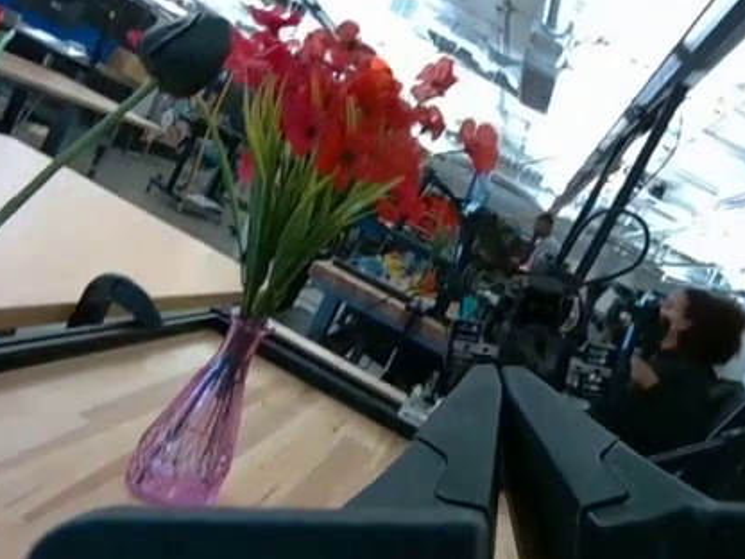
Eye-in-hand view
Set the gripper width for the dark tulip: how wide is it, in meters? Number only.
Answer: 0.043
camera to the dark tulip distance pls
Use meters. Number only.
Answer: 0.277
